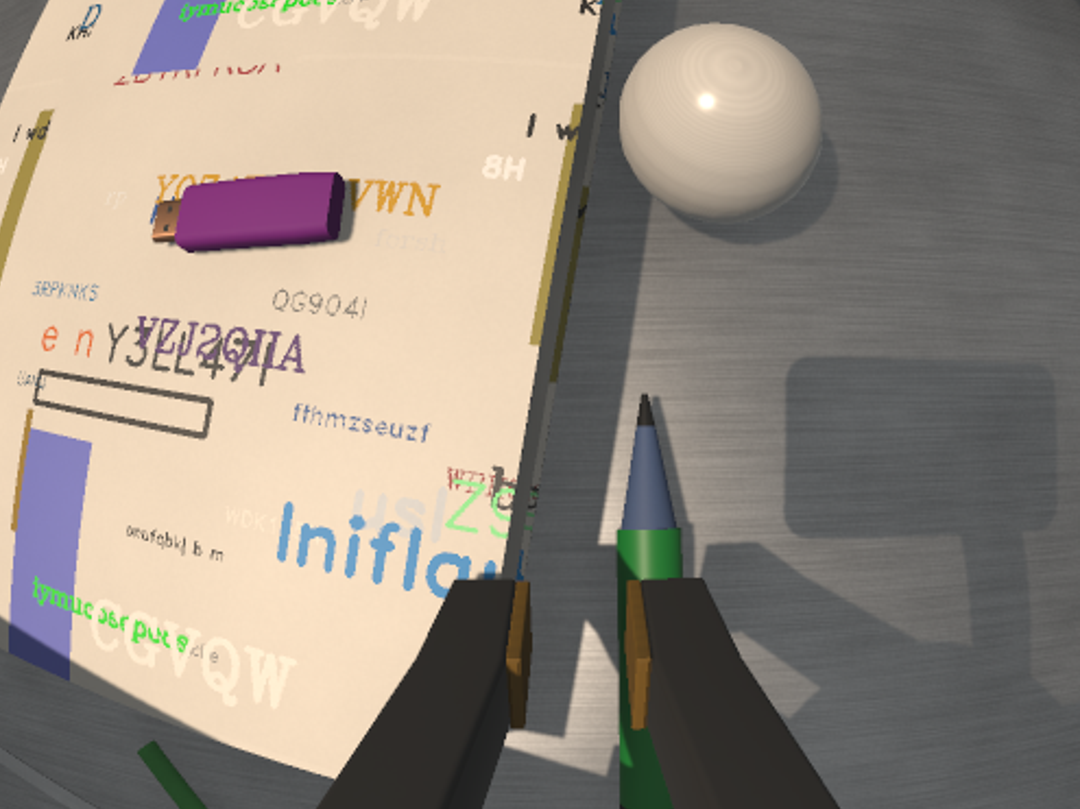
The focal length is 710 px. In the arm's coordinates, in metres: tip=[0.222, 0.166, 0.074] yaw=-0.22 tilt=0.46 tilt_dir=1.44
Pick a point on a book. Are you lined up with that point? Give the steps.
Book: pixel (262, 395)
Where the gripper would land: (587, 585)
Gap right in the image: about -0.053 m
Gap up in the image: about 0.033 m
Image right, in the arm's axes = (cos(yaw), sin(yaw)) = (cos(-0.22), sin(-0.22)) = (0.976, -0.218)
Image up, in the arm's axes = (-sin(yaw), cos(yaw)) = (0.218, 0.976)
Move = gap right * image right + gap up * image up = -0.053 * (0.976, -0.218) + 0.033 * (0.218, 0.976) = (-0.045, 0.044) m
New position = tip + move = (0.222, 0.166) + (-0.045, 0.044) = (0.177, 0.210) m
Distance to move = sqrt((-0.045)^2 + 0.044^2) = 0.063 m
Lined up (within 0.02 m)? 0.063 >= 0.02, so no
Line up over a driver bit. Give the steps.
Driver bit: pixel (62, 792)
Where the gripper would land: (587, 585)
Gap right in the image: about -0.138 m
Gap up in the image: about -0.065 m
Image right, in the arm's axes = (cos(yaw), sin(yaw)) = (cos(-0.22), sin(-0.22)) = (0.976, -0.218)
Image up, in the arm's axes = (-sin(yaw), cos(yaw)) = (0.218, 0.976)
Move = gap right * image right + gap up * image up = -0.138 * (0.976, -0.218) + (-0.065) * (0.218, 0.976) = (-0.149, -0.033) m
New position = tip + move = (0.222, 0.166) + (-0.149, -0.033) = (0.073, 0.133) m
Distance to move = sqrt((-0.149)^2 + (-0.033)^2) = 0.153 m
Lined up already (within 0.02 m)? 0.153 >= 0.02, so no
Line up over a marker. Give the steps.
Marker: pixel (642, 557)
Where the gripper would land: (587, 585)
Gap right in the image: about 0.010 m
Gap up in the image: about 0.006 m
Image right, in the arm's axes = (cos(yaw), sin(yaw)) = (cos(-0.22), sin(-0.22)) = (0.976, -0.218)
Image up, in the arm's axes = (-sin(yaw), cos(yaw)) = (0.218, 0.976)
Move = gap right * image right + gap up * image up = 0.010 * (0.976, -0.218) + 0.006 * (0.218, 0.976) = (0.011, 0.004) m
New position = tip + move = (0.222, 0.166) + (0.011, 0.004) = (0.233, 0.170) m
Distance to move = sqrt(0.011^2 + 0.004^2) = 0.012 m
Lined up already (within 0.02 m)? 0.012 < 0.02, so yes
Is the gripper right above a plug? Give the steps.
Plug: pixel (254, 212)
Where the gripper would land: (587, 585)
Gap right in the image: about -0.054 m
Gap up in the image: about 0.064 m
Image right, in the arm's axes = (cos(yaw), sin(yaw)) = (cos(-0.22), sin(-0.22)) = (0.976, -0.218)
Image up, in the arm's axes = (-sin(yaw), cos(yaw)) = (0.218, 0.976)
Move = gap right * image right + gap up * image up = -0.054 * (0.976, -0.218) + 0.064 * (0.218, 0.976) = (-0.039, 0.074) m
New position = tip + move = (0.222, 0.166) + (-0.039, 0.074) = (0.183, 0.240) m
Distance to move = sqrt((-0.039)^2 + 0.074^2) = 0.084 m
Lined up (within 0.02 m)? 0.084 >= 0.02, so no
